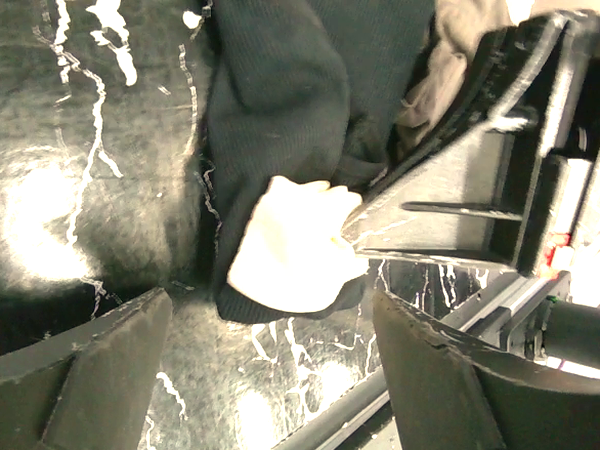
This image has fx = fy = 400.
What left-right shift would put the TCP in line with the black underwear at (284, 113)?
right by 0.005 meters
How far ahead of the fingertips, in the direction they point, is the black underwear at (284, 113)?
0.058 meters
